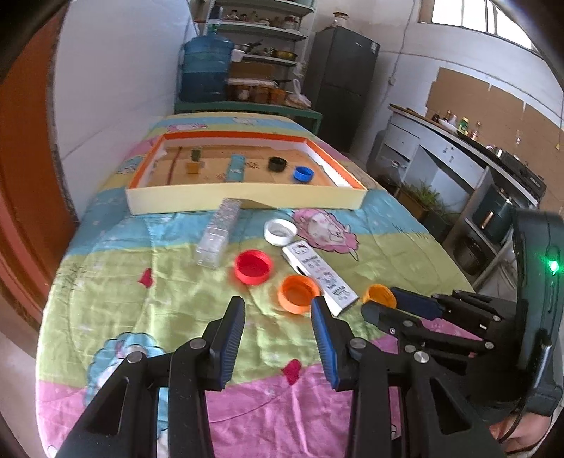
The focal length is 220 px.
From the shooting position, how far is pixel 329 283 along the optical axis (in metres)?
0.173

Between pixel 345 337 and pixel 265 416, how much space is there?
7.5 cm

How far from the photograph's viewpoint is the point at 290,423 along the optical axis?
0.319 ft

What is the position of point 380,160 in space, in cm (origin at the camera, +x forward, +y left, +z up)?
(148.0, -78.9, 67.0)

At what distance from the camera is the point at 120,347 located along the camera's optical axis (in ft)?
0.345

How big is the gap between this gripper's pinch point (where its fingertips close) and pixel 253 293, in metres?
0.042

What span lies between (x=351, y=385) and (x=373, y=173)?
71.09 inches

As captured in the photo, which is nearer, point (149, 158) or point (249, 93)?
point (149, 158)

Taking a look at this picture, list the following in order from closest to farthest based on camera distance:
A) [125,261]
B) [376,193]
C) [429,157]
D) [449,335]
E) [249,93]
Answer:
[449,335] < [125,261] < [376,193] < [249,93] < [429,157]

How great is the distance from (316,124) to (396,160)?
737 mm

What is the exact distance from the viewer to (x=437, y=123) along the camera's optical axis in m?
0.865

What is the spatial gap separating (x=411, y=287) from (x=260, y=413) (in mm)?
194

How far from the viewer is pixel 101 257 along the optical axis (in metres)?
0.152

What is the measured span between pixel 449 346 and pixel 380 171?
68.12 inches

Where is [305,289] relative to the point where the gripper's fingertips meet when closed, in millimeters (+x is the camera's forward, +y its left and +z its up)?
(42, -21, -1)

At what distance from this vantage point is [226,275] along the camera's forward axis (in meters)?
0.173

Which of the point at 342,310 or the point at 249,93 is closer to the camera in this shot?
the point at 342,310

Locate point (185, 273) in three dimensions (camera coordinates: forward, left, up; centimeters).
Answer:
(16.6, 7.8, -2.3)

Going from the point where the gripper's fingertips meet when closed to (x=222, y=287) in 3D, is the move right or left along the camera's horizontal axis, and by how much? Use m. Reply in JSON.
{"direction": "left", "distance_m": 0.045}

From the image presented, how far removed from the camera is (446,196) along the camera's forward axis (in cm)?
117.6

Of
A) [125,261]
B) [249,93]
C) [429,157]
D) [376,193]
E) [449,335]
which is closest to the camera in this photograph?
[449,335]

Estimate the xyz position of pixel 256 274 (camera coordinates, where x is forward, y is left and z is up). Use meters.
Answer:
(0.177, 0.019, -0.025)

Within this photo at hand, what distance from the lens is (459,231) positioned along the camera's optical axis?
3.087 ft

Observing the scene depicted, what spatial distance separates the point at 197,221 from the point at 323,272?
0.133 meters

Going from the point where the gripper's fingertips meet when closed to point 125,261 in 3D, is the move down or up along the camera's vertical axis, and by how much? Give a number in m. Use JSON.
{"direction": "up", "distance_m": 0.020}

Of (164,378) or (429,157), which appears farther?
(429,157)

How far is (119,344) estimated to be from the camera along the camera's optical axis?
0.350 feet
